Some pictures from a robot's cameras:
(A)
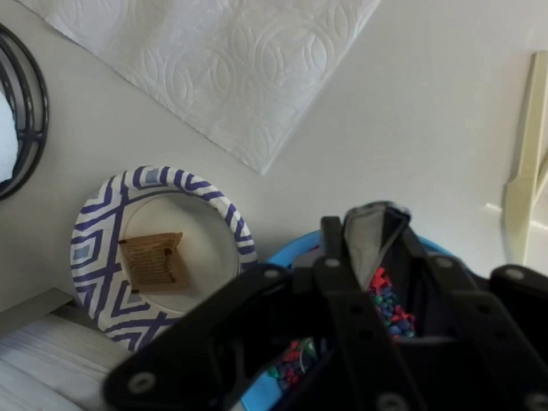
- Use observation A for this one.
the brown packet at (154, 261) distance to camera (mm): 338
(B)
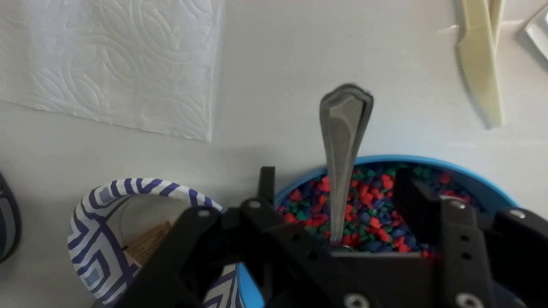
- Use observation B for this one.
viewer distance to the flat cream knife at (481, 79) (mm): 194
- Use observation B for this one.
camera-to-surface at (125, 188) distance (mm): 216
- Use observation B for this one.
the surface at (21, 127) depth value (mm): 249
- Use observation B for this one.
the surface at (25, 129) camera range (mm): 249
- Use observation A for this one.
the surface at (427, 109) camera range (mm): 291
